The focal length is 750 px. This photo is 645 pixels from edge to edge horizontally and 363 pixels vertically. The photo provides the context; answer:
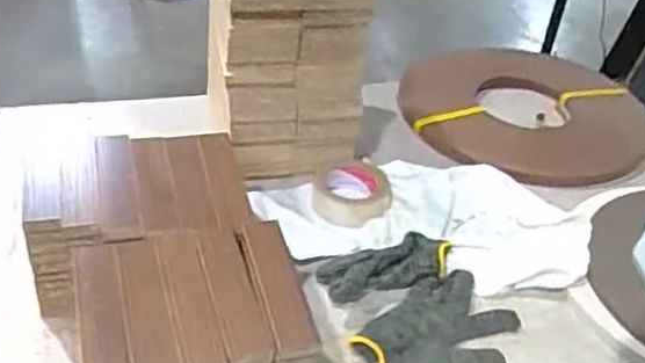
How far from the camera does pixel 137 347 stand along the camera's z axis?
2.107 ft

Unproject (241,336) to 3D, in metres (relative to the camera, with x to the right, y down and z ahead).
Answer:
(-0.082, 0.158, 0.761)

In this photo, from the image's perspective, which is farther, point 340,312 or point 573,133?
point 573,133

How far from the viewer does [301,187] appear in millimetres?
1081

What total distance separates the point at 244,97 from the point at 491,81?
522 millimetres

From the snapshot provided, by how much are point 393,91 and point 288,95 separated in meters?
0.383

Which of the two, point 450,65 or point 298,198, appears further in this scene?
point 450,65

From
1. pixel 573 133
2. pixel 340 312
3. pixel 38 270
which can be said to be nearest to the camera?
pixel 38 270

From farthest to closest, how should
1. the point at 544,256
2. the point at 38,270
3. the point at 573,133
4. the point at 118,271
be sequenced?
the point at 573,133, the point at 544,256, the point at 38,270, the point at 118,271

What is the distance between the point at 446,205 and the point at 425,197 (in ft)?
0.102

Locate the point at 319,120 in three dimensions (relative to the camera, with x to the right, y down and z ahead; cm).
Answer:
(-0.4, -8.6, 105.3)

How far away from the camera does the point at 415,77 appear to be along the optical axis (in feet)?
4.466

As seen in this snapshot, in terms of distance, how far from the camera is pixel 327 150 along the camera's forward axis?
1.084 meters

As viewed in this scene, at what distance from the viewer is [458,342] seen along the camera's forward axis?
87.3cm

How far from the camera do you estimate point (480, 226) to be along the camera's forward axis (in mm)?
1031

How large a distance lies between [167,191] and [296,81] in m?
0.288

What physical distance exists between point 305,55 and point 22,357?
0.505 meters

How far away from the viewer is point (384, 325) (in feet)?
2.849

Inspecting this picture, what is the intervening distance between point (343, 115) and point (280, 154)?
0.108m

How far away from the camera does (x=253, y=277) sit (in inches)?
30.24

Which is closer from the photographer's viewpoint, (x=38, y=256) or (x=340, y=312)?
(x=38, y=256)

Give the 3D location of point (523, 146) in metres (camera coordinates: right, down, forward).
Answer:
(0.339, -0.059, 1.282)

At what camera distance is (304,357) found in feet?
2.234
